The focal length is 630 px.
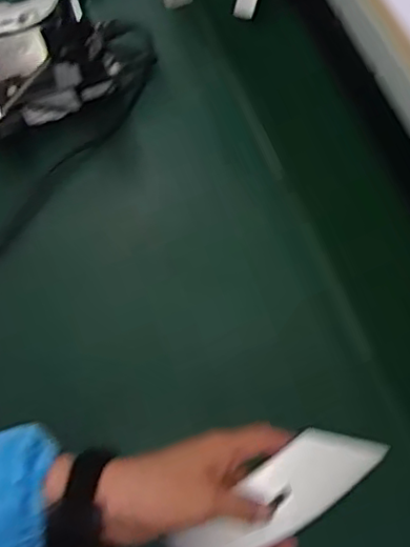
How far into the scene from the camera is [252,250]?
33.69 inches

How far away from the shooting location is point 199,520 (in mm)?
471

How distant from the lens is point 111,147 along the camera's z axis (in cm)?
82.3

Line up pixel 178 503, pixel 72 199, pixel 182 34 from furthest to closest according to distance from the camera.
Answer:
1. pixel 182 34
2. pixel 72 199
3. pixel 178 503

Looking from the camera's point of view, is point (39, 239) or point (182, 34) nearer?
point (39, 239)

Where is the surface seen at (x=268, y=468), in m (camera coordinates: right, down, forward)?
(0.050, 0.139, 0.517)

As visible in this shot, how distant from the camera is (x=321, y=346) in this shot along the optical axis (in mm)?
882

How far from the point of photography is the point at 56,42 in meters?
0.664

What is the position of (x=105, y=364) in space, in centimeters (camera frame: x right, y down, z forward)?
(-12.3, 10.7, 88.3)

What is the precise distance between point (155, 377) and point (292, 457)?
1.290 ft

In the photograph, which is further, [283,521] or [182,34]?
[182,34]

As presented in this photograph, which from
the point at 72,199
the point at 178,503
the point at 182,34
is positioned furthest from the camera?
the point at 182,34

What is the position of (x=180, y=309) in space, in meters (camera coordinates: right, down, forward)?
(-0.030, 0.041, 0.879)

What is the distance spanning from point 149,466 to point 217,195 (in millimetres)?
421

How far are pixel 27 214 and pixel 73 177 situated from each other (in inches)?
2.73

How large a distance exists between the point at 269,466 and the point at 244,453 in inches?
0.94

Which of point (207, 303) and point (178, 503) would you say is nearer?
point (178, 503)

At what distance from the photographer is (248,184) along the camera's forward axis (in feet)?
2.674

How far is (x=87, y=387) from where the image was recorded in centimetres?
87.5

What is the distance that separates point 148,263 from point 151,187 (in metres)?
0.099

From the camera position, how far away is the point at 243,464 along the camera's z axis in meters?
0.515

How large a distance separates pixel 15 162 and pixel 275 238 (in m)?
0.343

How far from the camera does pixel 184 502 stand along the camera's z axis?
469mm
